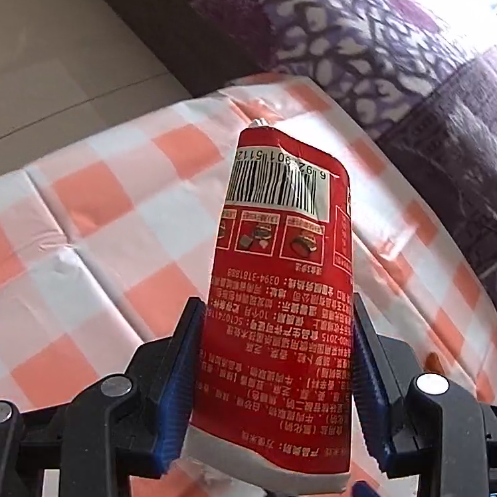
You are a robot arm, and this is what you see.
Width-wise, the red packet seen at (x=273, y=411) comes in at 4 centimeters.
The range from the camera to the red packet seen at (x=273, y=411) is 9 centimeters.
